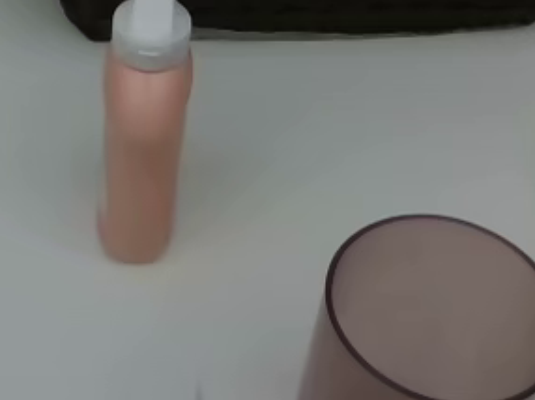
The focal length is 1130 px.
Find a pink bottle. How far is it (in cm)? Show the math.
Position in the image: (144, 148)
Edges: (102, 116), (184, 124)
Apparent size = √((184 − 102)² + (124 − 116)²) = 82 px
True size ≈ 3.0 cm
Depth = focal length × true size ÷ apparent size = 1130 × 3.0 ÷ 82 = 41.3 cm
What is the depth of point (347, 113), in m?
0.531
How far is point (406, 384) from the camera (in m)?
0.405
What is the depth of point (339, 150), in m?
0.516
